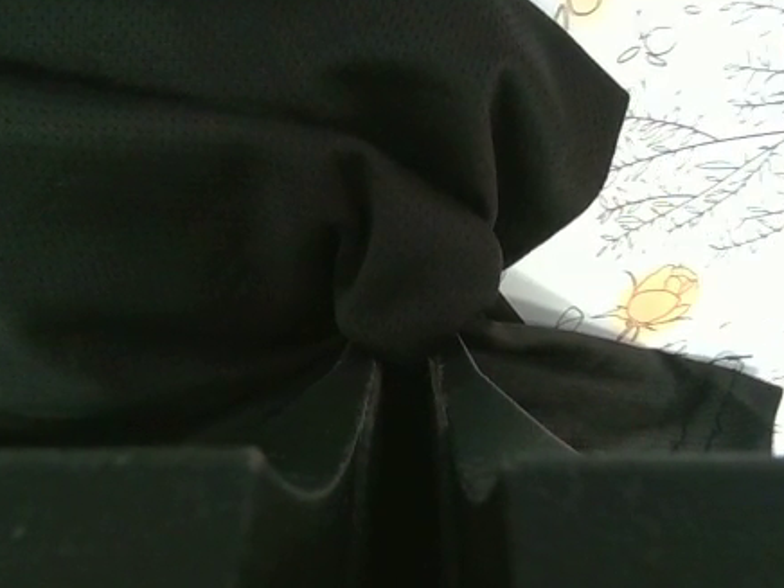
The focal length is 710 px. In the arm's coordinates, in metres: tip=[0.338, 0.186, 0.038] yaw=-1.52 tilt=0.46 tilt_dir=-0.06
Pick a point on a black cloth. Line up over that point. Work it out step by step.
Black cloth: pixel (193, 128)
Going straight down, the gripper lands at: (405, 276)
Gap right in the picture ≈ -0.040 m
Gap up in the picture ≈ 0.044 m
Picture right, in the arm's axes = (cos(yaw), sin(yaw)) = (cos(-1.52), sin(-1.52)) = (0.051, -0.999)
Picture up, in the arm's axes = (-sin(yaw), cos(yaw)) = (0.999, 0.051)
Move = gap right · picture right + gap up · picture up = -0.040 · (0.051, -0.999) + 0.044 · (0.999, 0.051) = (0.042, 0.042) m
Goal = tip + move = (0.338, 0.186) + (0.042, 0.042) = (0.380, 0.228) m
Length of the move = √(0.042² + 0.042²) = 0.059 m
Lined up before moving (within 0.02 m)? 0.059 ≥ 0.02, so no
